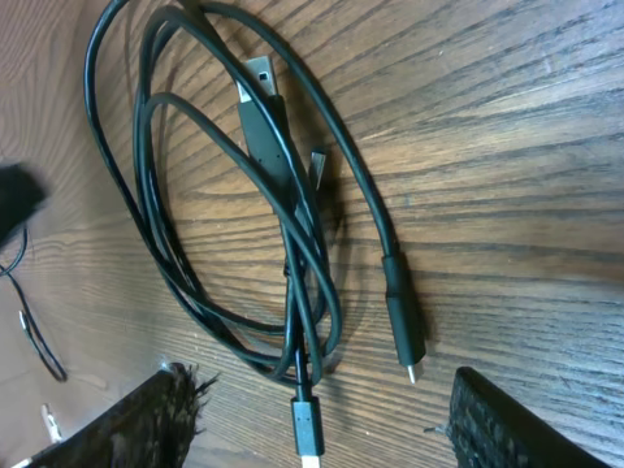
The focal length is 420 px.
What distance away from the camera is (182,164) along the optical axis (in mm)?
210

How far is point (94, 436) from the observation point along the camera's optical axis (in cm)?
6.3

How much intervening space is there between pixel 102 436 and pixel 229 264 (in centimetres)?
14.8

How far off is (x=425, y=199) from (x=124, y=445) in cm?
9.6

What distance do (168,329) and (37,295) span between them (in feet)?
1.223

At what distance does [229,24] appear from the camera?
6.20 inches

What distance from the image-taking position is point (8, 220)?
0.176 meters

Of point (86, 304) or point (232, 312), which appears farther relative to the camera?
point (86, 304)

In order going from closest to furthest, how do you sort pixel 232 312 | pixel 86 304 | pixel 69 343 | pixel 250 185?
pixel 250 185 < pixel 232 312 < pixel 86 304 < pixel 69 343

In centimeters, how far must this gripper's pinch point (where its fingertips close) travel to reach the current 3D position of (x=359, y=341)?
6.9

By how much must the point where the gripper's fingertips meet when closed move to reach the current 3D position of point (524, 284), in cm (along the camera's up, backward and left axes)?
(2.1, -1.6, -5.4)

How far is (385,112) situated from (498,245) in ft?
0.164

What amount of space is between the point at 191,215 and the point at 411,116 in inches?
5.41

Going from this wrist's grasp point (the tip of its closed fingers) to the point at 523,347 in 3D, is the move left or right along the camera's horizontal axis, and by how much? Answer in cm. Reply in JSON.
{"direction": "right", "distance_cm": 5.6}

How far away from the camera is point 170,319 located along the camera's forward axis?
11.02 inches

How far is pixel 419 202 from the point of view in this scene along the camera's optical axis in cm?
12.6

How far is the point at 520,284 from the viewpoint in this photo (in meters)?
0.112

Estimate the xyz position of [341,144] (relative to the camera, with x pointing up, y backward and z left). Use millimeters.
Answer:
(29, -135, -10)

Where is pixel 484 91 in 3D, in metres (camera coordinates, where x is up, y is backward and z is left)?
(0.036, -0.103, -0.043)

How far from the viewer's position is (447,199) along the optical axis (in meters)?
0.119

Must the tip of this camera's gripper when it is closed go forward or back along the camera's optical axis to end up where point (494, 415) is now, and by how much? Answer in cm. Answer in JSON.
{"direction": "back", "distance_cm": 2.4}

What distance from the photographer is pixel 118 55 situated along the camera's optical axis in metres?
0.220

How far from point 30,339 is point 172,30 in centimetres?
68.5

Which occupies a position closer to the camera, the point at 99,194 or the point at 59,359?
the point at 99,194

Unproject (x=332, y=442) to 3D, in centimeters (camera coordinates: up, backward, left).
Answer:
(-9.7, -19.6, -1.0)

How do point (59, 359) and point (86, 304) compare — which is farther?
point (59, 359)

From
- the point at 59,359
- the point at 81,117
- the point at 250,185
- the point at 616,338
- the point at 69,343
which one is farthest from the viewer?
the point at 59,359
